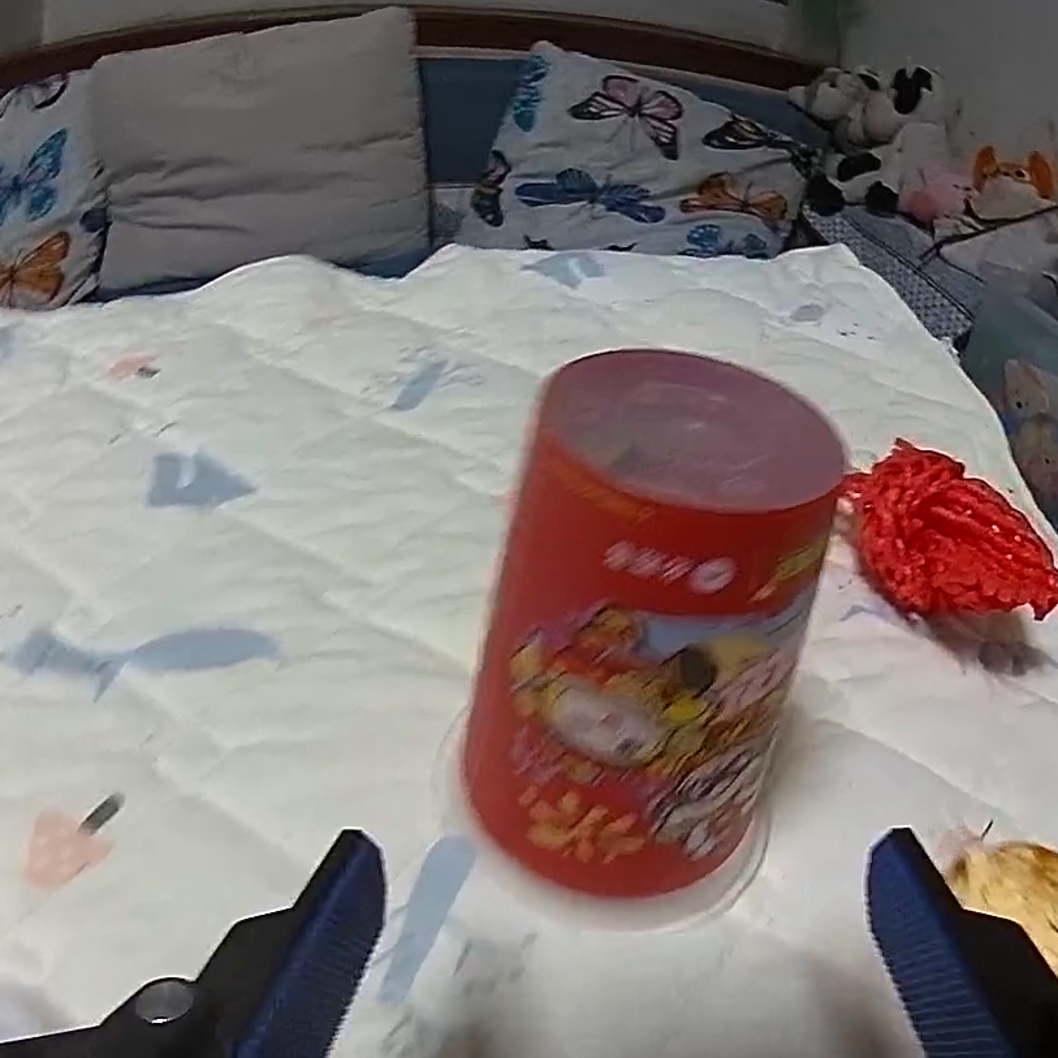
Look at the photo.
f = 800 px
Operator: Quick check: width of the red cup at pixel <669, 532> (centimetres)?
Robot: 5.7 cm
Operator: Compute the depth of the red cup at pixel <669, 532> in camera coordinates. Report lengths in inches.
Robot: 4.7 in
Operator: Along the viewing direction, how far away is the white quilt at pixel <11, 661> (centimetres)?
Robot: 20.6 cm
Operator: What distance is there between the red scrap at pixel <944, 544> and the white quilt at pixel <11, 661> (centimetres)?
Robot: 32.1 cm
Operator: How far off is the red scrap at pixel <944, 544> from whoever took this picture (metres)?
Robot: 0.266 m
